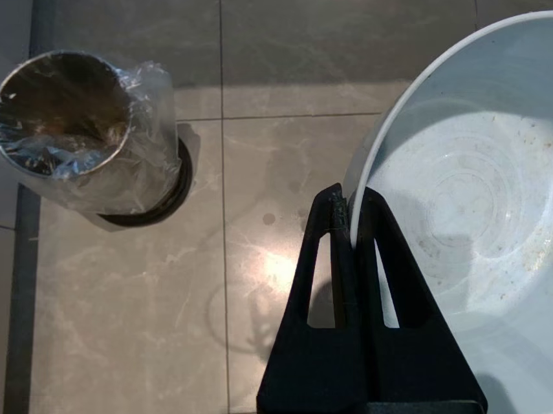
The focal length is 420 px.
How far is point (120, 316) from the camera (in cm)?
81.3
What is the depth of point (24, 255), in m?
0.82
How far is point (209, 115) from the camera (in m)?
0.89
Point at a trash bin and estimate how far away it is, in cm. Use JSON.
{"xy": [75, 128], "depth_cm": 69.8}
